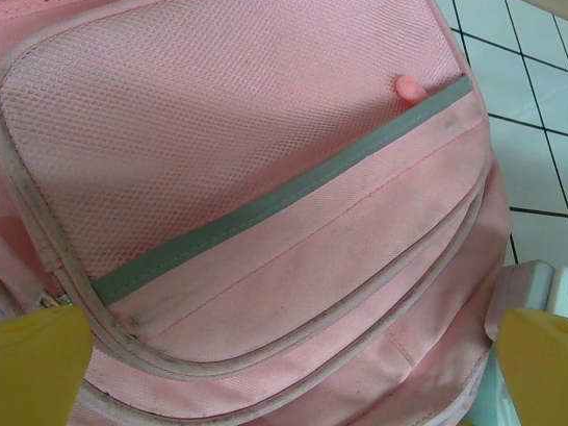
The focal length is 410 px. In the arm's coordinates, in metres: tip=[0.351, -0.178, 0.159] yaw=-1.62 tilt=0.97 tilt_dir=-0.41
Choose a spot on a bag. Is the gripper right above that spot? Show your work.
Bag: at (196, 160)
Spot straight below the gripper: (210, 341)
Offset right in the image ≈ -0.014 m
Offset up in the image ≈ 0.063 m
Image right, in the arm's axes = (cos(yaw), sin(yaw)) = (cos(-1.62), sin(-1.62)) = (-0.049, -0.999)
Image up, in the arm's axes = (-sin(yaw), cos(yaw)) = (0.999, -0.049)
Move = offset right · image right + offset up · image up = -0.014 · (-0.049, -0.999) + 0.063 · (0.999, -0.049) = (0.064, 0.011) m
New position = tip + move = (0.351, -0.178) + (0.064, 0.011) = (0.415, -0.167) m
Length of the move = √(0.064² + 0.011²) = 0.065 m
Lined up (within 0.02 m)? 0.065 ≥ 0.02, so no
